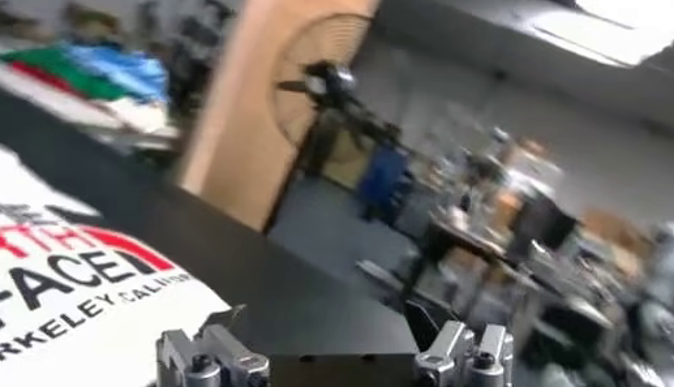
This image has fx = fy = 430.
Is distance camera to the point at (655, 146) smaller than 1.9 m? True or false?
False.
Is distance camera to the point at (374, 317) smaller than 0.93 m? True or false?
True.
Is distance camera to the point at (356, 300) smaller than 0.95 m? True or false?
True.
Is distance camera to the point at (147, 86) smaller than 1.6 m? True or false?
True.
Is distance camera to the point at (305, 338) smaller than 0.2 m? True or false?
False.
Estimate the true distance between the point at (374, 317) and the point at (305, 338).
My estimate is 0.124 m.
